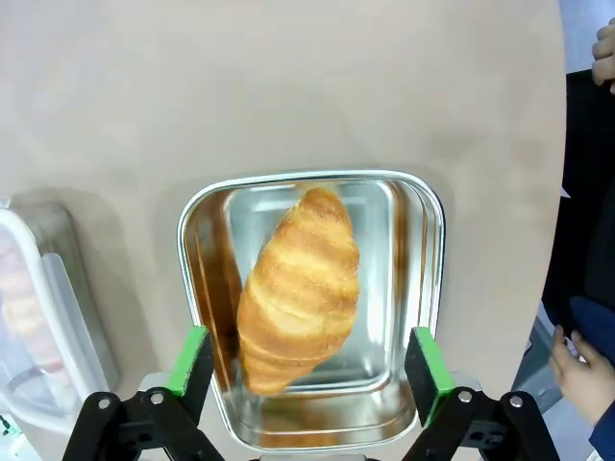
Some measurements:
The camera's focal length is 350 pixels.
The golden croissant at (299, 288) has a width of 2.5 inches.
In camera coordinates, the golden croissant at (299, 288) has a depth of 6.9 inches.
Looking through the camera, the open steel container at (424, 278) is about 7.2 inches away.
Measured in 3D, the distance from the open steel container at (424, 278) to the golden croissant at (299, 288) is 2.7 inches.
